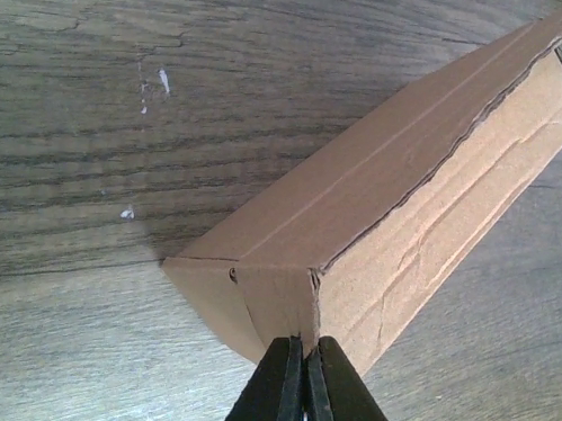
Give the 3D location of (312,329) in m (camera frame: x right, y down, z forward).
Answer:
(0.006, 0.024, 0.089)

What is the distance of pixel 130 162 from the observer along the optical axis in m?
0.198

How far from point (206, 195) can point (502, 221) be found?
0.210 m

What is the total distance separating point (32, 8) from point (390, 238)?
0.569 ft

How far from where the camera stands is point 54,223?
0.602 ft

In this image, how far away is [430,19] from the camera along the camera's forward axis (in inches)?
11.21

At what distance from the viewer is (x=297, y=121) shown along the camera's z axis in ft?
0.773

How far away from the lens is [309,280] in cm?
8.5

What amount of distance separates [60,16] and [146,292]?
124 mm

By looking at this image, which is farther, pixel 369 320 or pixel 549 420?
pixel 549 420

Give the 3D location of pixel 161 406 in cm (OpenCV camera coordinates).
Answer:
(-5.2, 8.6, 19.6)

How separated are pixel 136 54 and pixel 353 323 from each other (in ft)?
0.507

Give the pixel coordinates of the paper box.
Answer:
(410, 177)

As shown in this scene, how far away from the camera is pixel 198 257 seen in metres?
0.164

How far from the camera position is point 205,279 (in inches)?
5.81

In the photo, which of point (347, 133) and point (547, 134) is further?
point (347, 133)

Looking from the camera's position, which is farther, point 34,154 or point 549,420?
point 549,420

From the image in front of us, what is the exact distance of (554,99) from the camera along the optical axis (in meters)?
0.183
